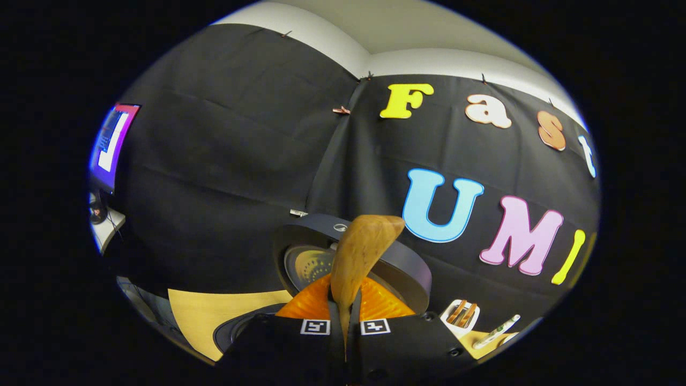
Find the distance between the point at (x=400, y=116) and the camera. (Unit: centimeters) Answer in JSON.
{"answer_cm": 73.8}
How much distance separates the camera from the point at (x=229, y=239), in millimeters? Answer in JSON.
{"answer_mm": 811}
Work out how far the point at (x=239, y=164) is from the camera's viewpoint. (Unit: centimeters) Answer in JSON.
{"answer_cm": 76.3}
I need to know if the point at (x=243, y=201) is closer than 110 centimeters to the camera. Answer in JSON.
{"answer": true}
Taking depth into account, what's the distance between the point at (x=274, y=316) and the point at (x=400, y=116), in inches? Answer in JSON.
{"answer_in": 36.1}
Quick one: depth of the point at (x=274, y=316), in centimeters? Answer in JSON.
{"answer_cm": 6.2}
